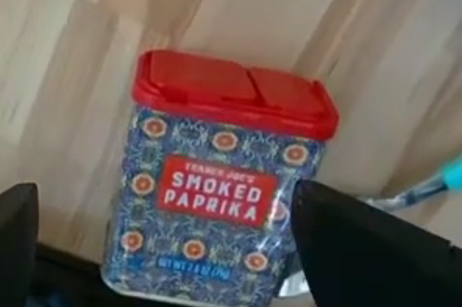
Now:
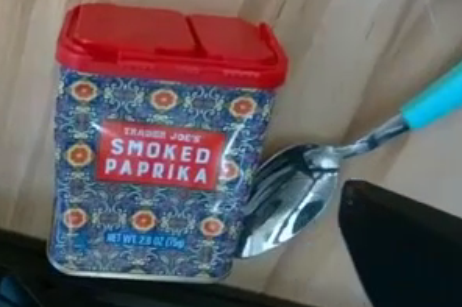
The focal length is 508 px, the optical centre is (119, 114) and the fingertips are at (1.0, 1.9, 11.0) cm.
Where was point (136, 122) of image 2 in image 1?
[198, 159]
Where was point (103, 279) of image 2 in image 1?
[151, 301]
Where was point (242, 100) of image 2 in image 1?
[295, 148]
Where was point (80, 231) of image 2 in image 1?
[135, 253]
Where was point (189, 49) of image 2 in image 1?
[250, 98]
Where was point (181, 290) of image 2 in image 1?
out of view
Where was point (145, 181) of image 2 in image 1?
[200, 213]
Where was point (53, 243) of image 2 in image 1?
[108, 263]
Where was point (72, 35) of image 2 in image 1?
[147, 76]
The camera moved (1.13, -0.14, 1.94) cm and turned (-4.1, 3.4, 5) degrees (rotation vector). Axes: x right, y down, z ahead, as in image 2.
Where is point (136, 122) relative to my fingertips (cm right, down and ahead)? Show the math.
Same point in image 1: (198, 159)
Lens distortion: small
Without the rotation = (198, 159) rotated by (4.1, -3.4, -5) degrees = (169, 117)
Parallax in x = 169 − 136 = 33 px
Pixels from centre = 169 − 119 = 50 px
Depth = (focal length × move right − pixels from centre × move ahead) ÷ parallax = (508 × 1.13 − 50 × 1.94) ÷ 33 = (574.04 − 97) ÷ 33 = 477.04 ÷ 33 = 14.5 cm
Right of the camera = (x − centre x) × depth ÷ focal length = (136 − 119) × 14.5 ÷ 508 = 0.5 cm
Down from the camera = (y − centre y) × depth ÷ focal length = (122 − 114) × 14.5 ÷ 508 = 0.2 cm
From the fingertips = (right, down, depth) − fingertips = (0.5, 0.2, 14.5) − (1.0, 1.9, 11.0) = (-0.5, -1.7, 3.5) cm
Would the fingertips close on that exact spot? no
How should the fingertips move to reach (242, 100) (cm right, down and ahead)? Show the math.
Same point in image 1: (295, 148)
Lens distortion: small
Without the rotation = (295, 148) rotated by (4.1, -3.4, -5) degrees = (262, 97)
Parallax in x = 262 − 242 = 20 px
Pixels from centre = 262 − 119 = 143 px
Depth = (focal length × move right − pixels from centre × move ahead) ÷ parallax = (508 × 1.13 − 143 × 1.94) ÷ 20 = (574.04 − 277.42) ÷ 20 = 296.62 ÷ 20 = 14.8 cm
Right of the camera = (x − centre x) × depth ÷ focal length = (242 − 119) × 14.8 ÷ 508 = 3.6 cm
Down from the camera = (y − centre y) × depth ÷ focal length = (100 − 114) × 14.8 ÷ 508 = -0.4 cm
From the fingertips = (right, down, depth) − fingertips = (3.6, -0.4, 14.8) − (1.0, 1.9, 11.0) = (2.6, -2.3, 3.8) cm
Would the fingertips close on that exact spot? no
